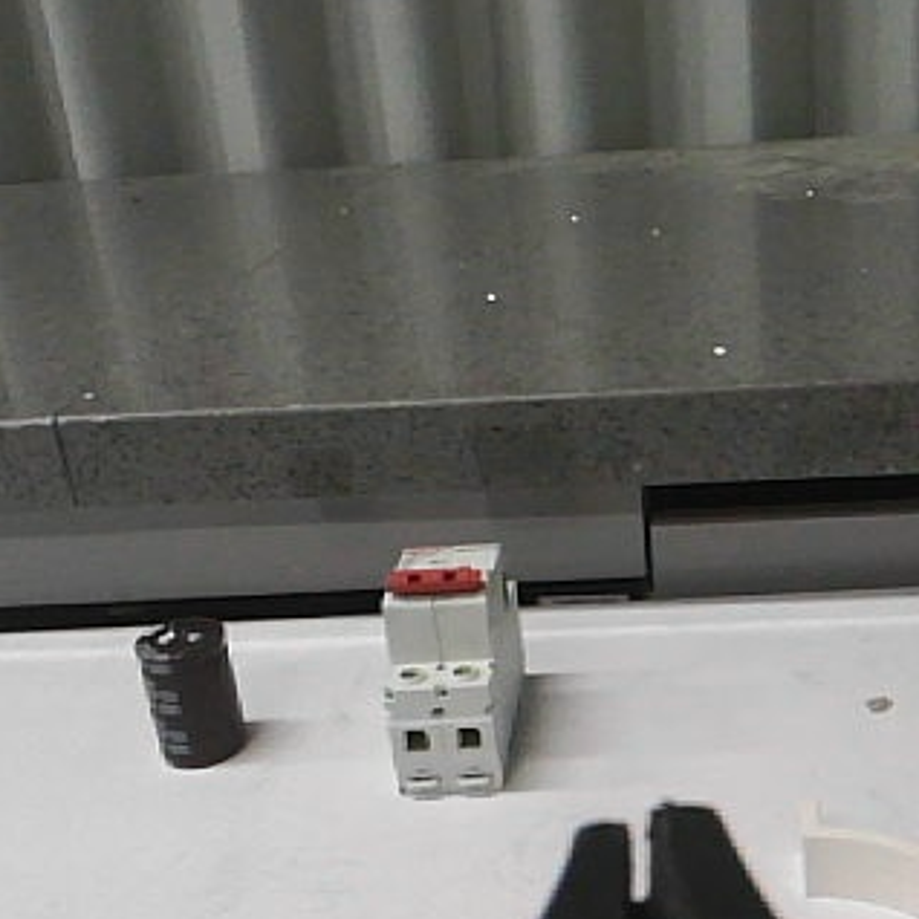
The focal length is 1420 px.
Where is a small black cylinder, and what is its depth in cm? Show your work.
Location: (186, 663)
Endpoints: (176, 623), (208, 764)
Apparent size = sqrt((208 - 176)^2 + (764 - 623)^2) = 145 px
Actual size: about 5.1 cm
Distance from the camera = focal length * actual size / apparent size = 1420 * 5.1 / 145 = 49.9 cm
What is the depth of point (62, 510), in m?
0.579
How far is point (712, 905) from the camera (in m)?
0.096
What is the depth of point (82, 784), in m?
0.501
